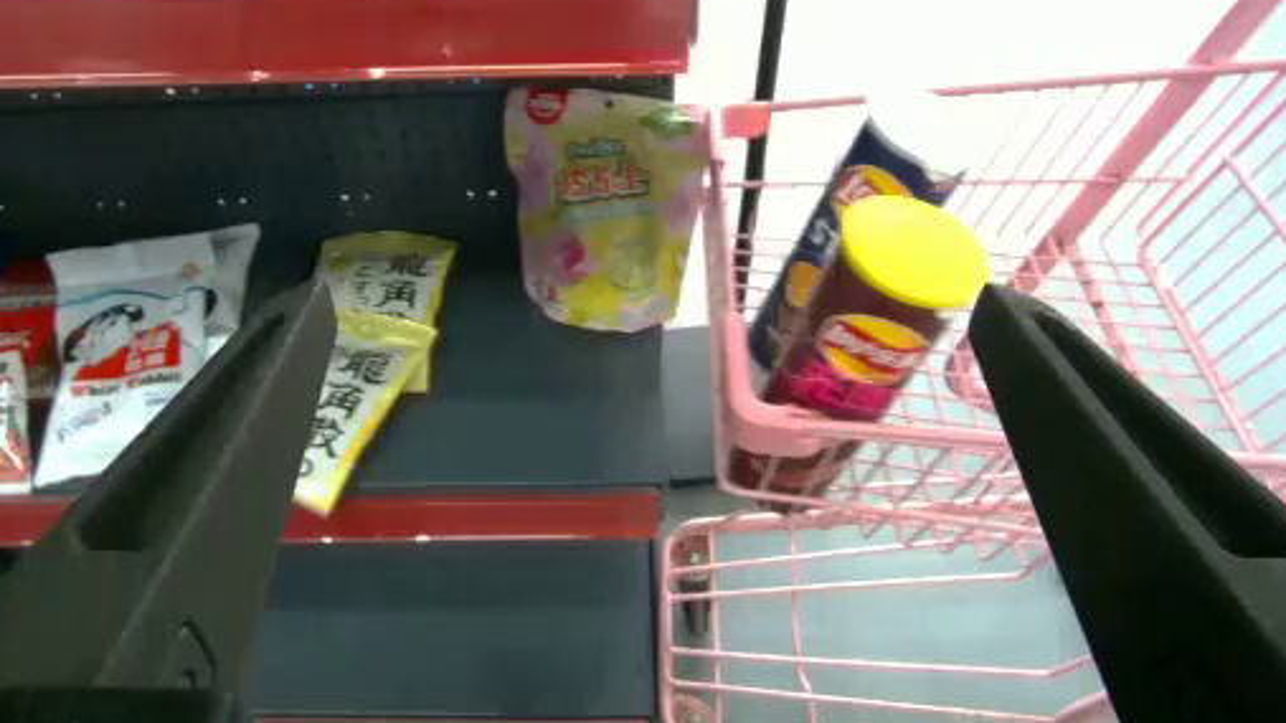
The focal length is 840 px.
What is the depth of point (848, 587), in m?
1.098
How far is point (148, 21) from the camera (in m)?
0.346
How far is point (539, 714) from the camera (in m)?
0.914
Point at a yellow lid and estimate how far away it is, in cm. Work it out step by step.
Position in the image: (911, 249)
Endpoints: (843, 228), (988, 277)
Apparent size = √((988 - 843)² + (277 - 228)²) = 153 px
Actual size ≈ 6.6 cm
Depth = focal length × actual size / apparent size = 840 × 6.6 / 153 = 36.2 cm
